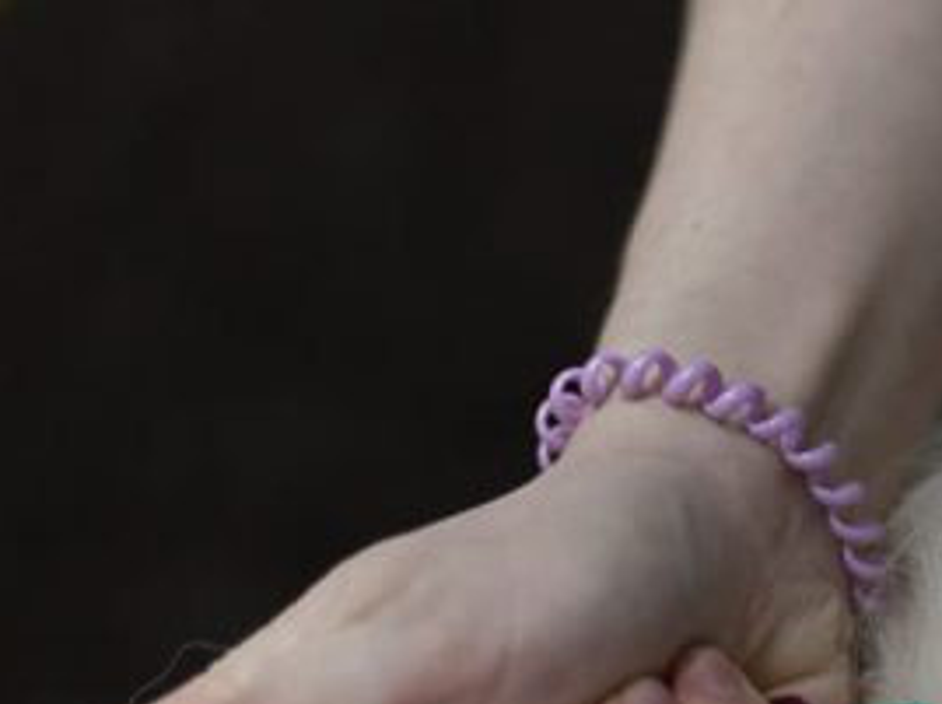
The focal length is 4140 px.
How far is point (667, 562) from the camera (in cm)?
70.9
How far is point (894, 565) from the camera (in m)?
0.78
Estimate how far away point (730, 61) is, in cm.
79.4
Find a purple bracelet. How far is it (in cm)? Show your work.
Position in the image: (730, 415)
Endpoints: (576, 366), (884, 530)
Span in the image = √((884 − 576)² + (530 − 366)²) = 349 px
True span ≈ 6.3 cm
Depth = focal length × true span / span in the image = 4140 × 6.3 / 349 = 74.7 cm
